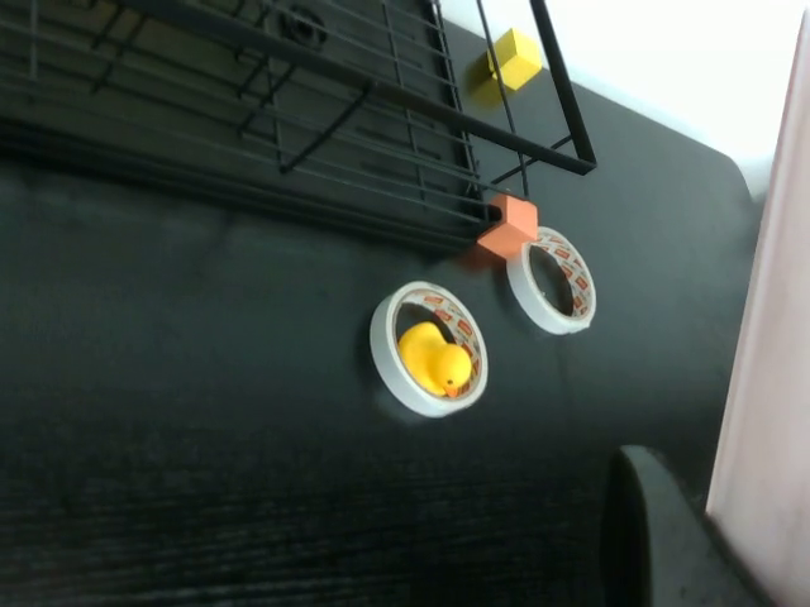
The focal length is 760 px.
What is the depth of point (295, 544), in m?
0.427
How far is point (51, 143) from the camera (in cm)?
43.1
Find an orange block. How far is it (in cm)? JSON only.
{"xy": [511, 223], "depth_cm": 63.0}
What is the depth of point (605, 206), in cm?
82.9
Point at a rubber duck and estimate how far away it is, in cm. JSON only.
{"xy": [436, 357], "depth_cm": 52.6}
